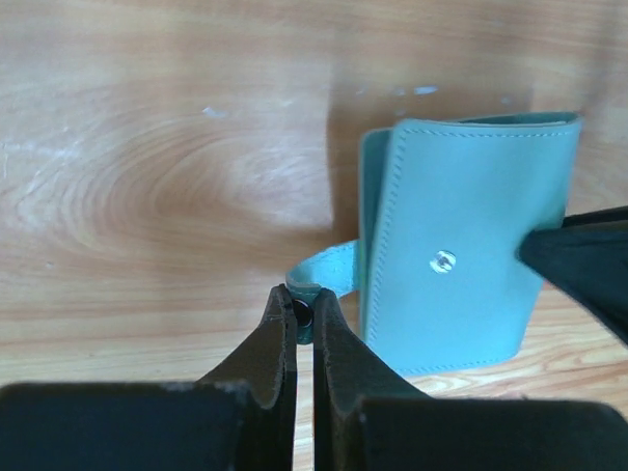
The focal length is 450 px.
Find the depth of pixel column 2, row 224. ~5.4 inches
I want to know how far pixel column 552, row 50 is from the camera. ~7.2 inches
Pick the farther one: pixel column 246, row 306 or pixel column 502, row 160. Pixel column 246, row 306
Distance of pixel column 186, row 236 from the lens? ~6.2 inches
